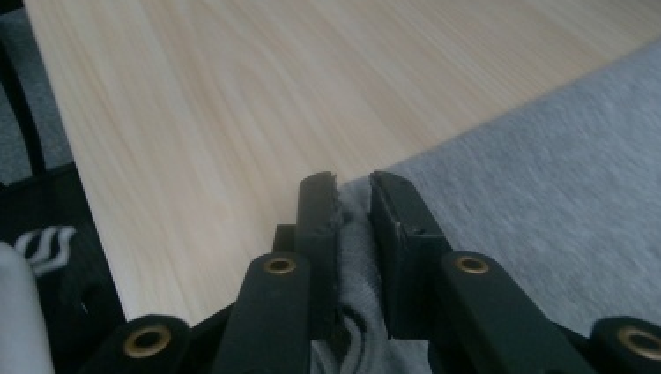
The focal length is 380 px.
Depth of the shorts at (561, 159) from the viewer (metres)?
It's about 0.116 m away.
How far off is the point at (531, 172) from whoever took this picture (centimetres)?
Roughly 11.2 cm.
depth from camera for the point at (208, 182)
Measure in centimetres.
Approximately 12.5 cm.
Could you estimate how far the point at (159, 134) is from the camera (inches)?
Close to 5.3 in.
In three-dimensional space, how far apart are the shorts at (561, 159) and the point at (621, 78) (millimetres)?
It's about 55 mm.
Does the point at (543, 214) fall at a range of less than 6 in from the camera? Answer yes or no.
yes
